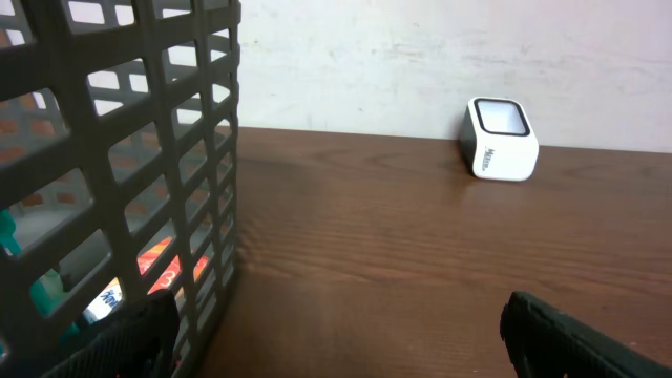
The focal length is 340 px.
1. what is distance of the spot at <256, 154> to the camera
Measure in inches.
20.3 inches or so.
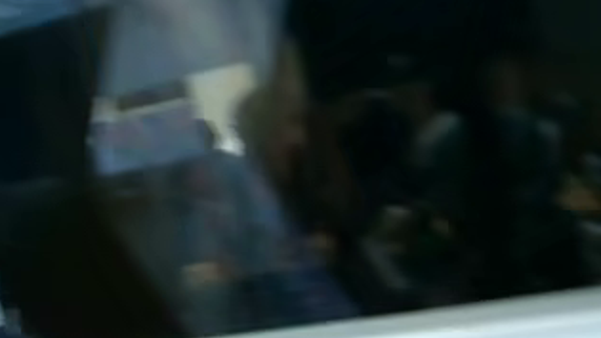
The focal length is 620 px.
2. what is distance of the spot at <264, 291> to the camera
Measure in inches.
29.3 inches or so.
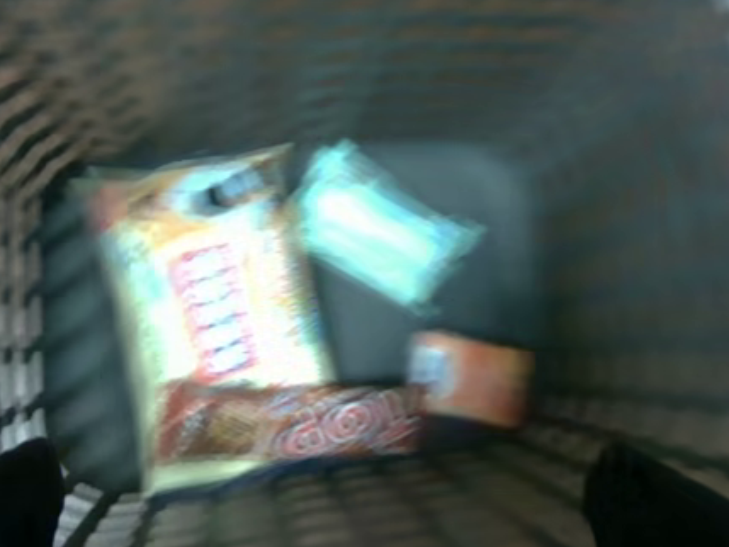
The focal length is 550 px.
3. what is distance of the spot at <101, 515> to the camera
Measure in inches.
12.1 inches or so.
